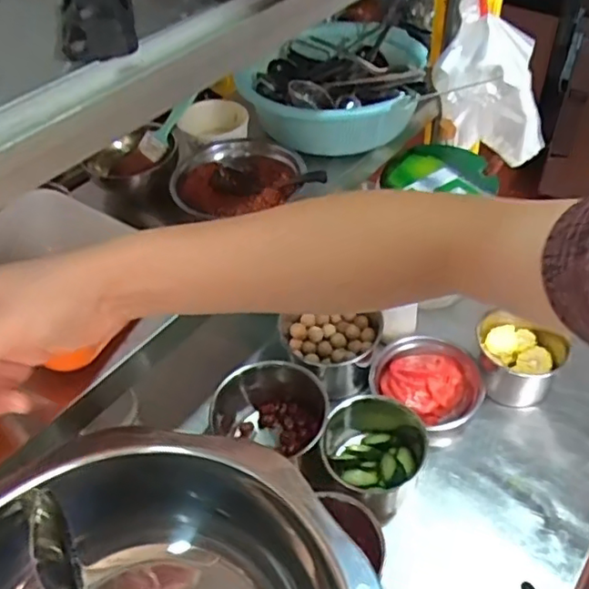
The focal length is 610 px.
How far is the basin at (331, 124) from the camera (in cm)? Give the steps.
Edges: (240, 96), (416, 96)
True size ≈ 24.7 cm
Apparent size = 416 - 240 = 176 px
Depth = focal length * true size / apparent size = 610 * 24.7 / 176 = 85.6 cm
